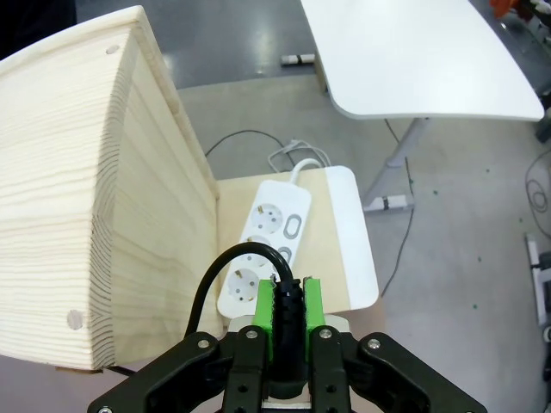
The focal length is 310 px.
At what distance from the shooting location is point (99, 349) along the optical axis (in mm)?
99

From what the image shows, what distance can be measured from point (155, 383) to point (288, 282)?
0.077m

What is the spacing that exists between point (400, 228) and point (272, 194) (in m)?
1.170

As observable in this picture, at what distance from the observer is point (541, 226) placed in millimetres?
1385

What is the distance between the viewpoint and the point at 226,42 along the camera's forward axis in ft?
5.929

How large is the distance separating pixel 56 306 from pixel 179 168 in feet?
0.562

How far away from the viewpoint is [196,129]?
1571 mm

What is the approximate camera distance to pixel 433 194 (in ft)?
4.734

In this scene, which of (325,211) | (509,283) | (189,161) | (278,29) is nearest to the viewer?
(189,161)

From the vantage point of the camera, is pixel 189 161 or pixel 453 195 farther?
pixel 453 195

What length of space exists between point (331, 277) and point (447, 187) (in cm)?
136.8

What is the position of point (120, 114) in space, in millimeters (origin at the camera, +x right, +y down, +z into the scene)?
(-79, -50, 139)

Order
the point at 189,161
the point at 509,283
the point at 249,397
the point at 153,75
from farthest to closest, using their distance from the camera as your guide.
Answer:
the point at 509,283
the point at 189,161
the point at 153,75
the point at 249,397

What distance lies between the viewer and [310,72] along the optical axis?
1.706 m

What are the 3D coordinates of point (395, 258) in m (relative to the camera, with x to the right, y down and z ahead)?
(0.545, 0.207, 1.344)

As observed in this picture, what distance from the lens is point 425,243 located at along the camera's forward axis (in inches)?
53.59

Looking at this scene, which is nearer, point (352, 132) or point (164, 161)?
point (164, 161)

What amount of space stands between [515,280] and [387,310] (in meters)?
0.787

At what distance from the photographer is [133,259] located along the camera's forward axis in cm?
14.6

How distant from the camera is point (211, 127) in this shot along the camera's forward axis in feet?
5.160

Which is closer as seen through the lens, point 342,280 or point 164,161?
point 164,161

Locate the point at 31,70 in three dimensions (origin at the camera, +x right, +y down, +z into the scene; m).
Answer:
(-0.159, -0.093, 0.141)

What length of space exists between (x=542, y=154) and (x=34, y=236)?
8.103 ft
